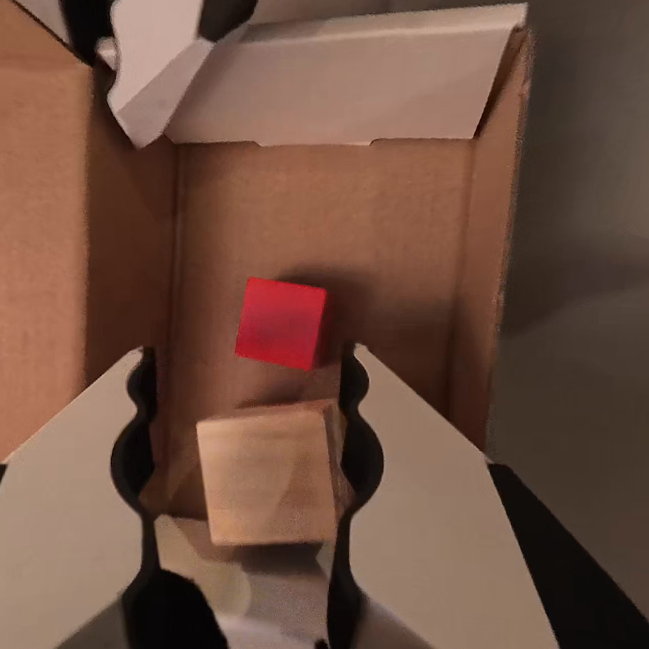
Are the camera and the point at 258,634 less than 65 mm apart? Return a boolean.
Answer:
False
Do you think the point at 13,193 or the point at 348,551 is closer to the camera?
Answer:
point at 348,551
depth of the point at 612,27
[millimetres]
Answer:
182
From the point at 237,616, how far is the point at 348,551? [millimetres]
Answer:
84
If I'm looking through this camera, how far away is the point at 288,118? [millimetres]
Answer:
172
